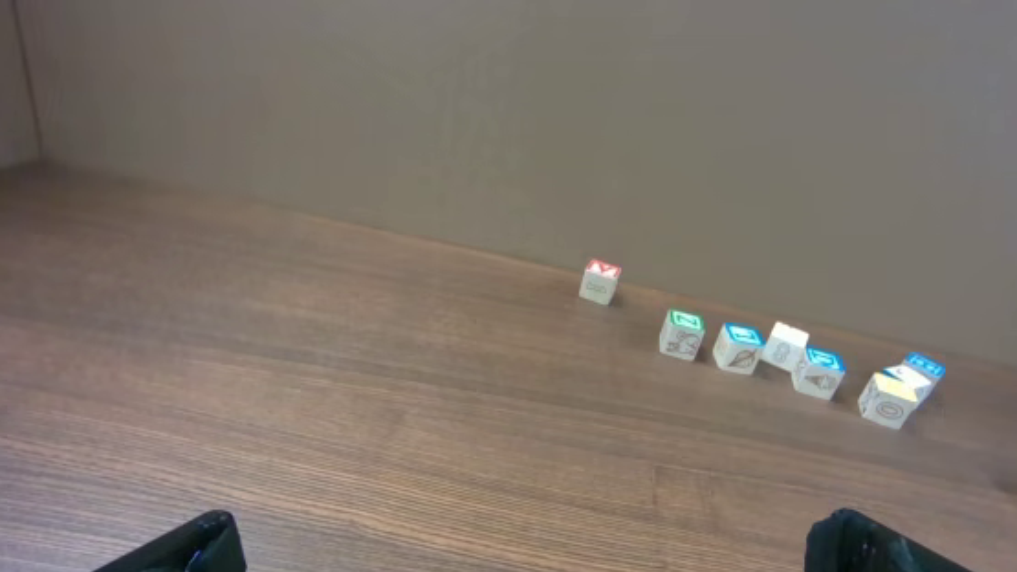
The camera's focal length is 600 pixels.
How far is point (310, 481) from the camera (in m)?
0.314
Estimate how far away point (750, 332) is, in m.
0.513
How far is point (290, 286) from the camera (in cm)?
48.6
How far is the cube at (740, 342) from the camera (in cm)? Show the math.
Real size ≈ 4.1 cm
Endpoints: (729, 371), (746, 327)
Size in the image = √((746 − 729)² + (371 − 327)²) = 47 px
Distance = focal length × real size ÷ size in the image = 600 × 4.1 ÷ 47 = 52.3 cm
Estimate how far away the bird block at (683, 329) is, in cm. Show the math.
Real size ≈ 3.9 cm
Endpoints: (674, 357), (689, 313)
Size in the image = √((689 − 674)² + (357 − 313)²) = 46 px
Distance = focal length × real size ÷ size in the image = 600 × 3.9 ÷ 46 = 50.9 cm
